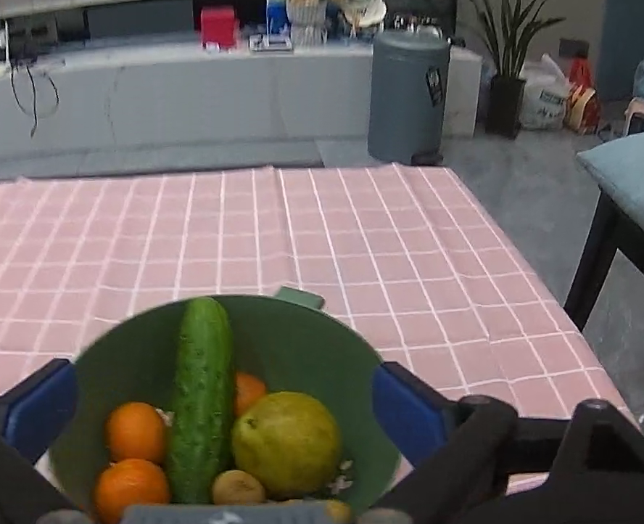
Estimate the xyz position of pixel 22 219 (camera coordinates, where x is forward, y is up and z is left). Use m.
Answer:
(0.593, 0.050, 0.365)

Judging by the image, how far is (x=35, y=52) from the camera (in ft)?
5.676

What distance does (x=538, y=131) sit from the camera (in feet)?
7.015

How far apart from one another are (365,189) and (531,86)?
168.2cm

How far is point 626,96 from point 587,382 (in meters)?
2.471

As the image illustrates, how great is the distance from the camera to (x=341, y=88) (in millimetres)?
1809

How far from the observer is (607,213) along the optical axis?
0.673 meters

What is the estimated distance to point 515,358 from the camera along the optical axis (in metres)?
0.444

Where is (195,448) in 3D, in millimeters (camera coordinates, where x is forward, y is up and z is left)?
(297, -109, 70)

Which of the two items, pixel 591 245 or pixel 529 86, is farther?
pixel 529 86

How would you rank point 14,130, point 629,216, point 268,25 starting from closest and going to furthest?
1. point 629,216
2. point 14,130
3. point 268,25

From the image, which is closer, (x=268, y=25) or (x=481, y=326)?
(x=481, y=326)

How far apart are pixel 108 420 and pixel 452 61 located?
1788mm

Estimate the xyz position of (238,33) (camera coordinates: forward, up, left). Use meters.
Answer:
(1.865, 0.842, 0.287)

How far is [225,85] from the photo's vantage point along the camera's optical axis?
1741mm

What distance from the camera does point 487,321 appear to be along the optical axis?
482 mm

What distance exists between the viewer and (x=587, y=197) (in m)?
1.685

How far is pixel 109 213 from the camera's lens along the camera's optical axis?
61.1 cm

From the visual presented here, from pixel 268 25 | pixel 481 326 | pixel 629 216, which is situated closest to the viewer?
pixel 481 326

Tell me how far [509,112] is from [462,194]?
152.7 cm

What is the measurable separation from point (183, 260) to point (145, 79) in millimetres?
1363

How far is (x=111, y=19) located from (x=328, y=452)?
6.406ft

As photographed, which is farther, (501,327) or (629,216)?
(629,216)
